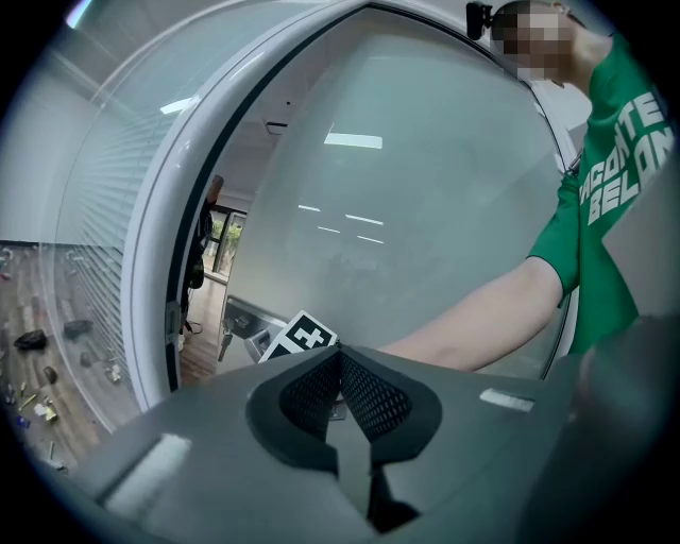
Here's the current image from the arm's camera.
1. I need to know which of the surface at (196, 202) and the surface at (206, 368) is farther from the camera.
surface at (206, 368)
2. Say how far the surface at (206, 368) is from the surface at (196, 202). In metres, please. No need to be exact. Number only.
1.64
